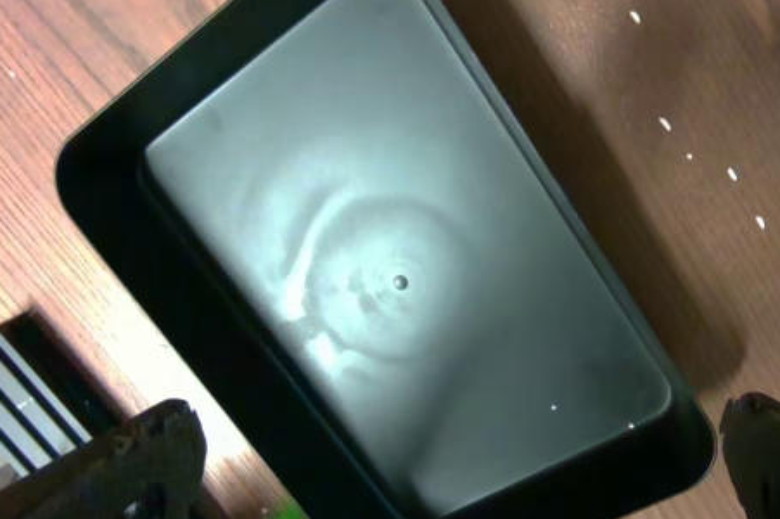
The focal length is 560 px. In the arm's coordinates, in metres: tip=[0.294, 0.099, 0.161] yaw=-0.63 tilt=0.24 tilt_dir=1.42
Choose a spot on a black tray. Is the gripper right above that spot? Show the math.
Black tray: pixel (312, 198)
Spot straight below the gripper: (497, 213)
Gap right in the picture ~ -0.090 m
Gap up in the picture ~ 0.004 m
Picture right, in the arm's axes = (cos(yaw), sin(yaw)) = (cos(-0.63), sin(-0.63)) = (0.808, -0.589)
Picture up, in the arm's axes = (-sin(yaw), cos(yaw)) = (0.589, 0.808)
Move = gap right * picture right + gap up * picture up = -0.090 * (0.808, -0.589) + 0.004 * (0.589, 0.808) = (-0.070, 0.056) m
Target = tip + move = (0.294, 0.099) + (-0.070, 0.056) = (0.224, 0.155) m
Distance to move = sqrt((-0.070)**2 + 0.056**2) = 0.090 m
Lined up (within 0.02 m)? 0.090 >= 0.02, so no
